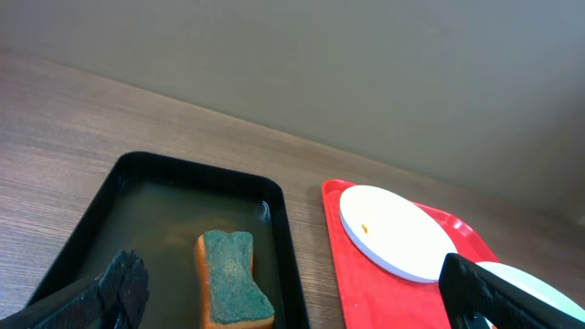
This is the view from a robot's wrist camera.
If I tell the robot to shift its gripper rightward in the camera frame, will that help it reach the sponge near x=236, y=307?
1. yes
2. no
2
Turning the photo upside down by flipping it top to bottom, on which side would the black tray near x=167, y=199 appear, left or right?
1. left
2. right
1
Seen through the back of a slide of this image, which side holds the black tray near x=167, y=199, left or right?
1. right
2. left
1
